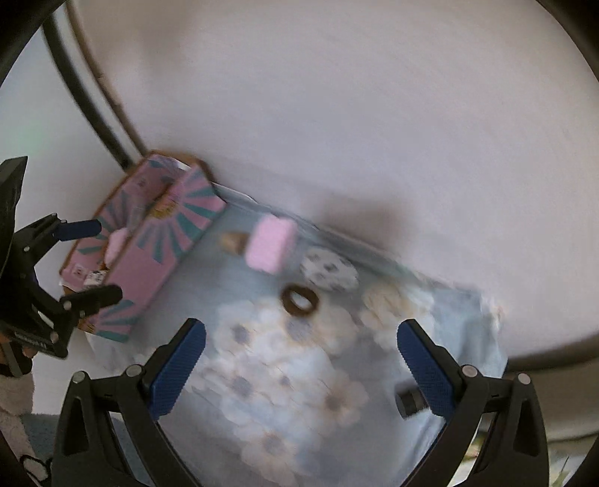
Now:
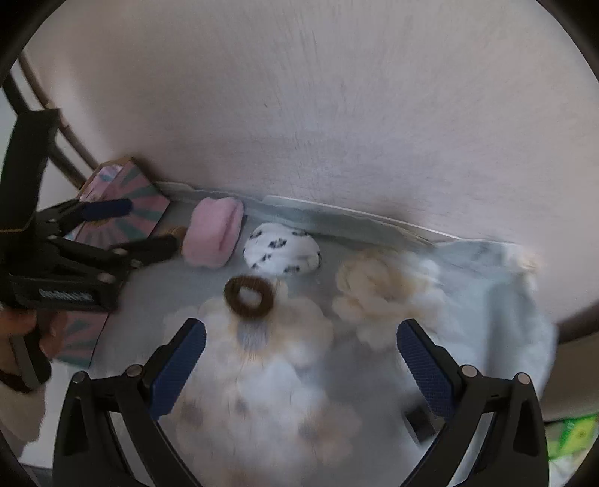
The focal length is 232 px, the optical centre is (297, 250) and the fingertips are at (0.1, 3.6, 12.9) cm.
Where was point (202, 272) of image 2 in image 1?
[259, 275]
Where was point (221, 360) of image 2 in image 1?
[271, 345]
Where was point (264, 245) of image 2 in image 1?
[318, 265]
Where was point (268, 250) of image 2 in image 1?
[322, 270]
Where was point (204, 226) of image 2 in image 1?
[267, 239]
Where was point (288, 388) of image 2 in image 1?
[322, 370]
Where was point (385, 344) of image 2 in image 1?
[390, 346]
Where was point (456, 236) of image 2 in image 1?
[451, 284]
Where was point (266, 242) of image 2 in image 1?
[320, 264]
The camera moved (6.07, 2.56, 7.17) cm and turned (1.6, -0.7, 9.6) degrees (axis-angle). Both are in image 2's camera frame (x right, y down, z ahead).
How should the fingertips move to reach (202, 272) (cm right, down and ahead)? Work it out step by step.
Same point in image 1: (259, 275)
Lens distortion: too large to triangulate
Depth by eye ≈ 22.6 cm
Right of the camera ≈ -9.9 cm
Down from the camera ≈ 2.3 cm
From the fingertips = (right, down, depth) - fingertips = (-9.9, 2.3, 22.6) - (0.1, 3.6, 12.9) = (-10.0, -1.3, 9.7) cm
Between the fingers? no
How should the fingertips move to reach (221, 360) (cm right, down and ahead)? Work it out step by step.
Same point in image 1: (271, 345)
Lens distortion: too large to triangulate
Depth by eye ≈ 18.1 cm
Right of the camera ≈ -6.8 cm
Down from the camera ≈ 9.7 cm
From the fingertips = (right, down, depth) - fingertips = (-6.8, 9.7, 18.1) - (0.1, 3.6, 12.9) = (-6.9, 6.1, 5.2) cm
Between the fingers? no
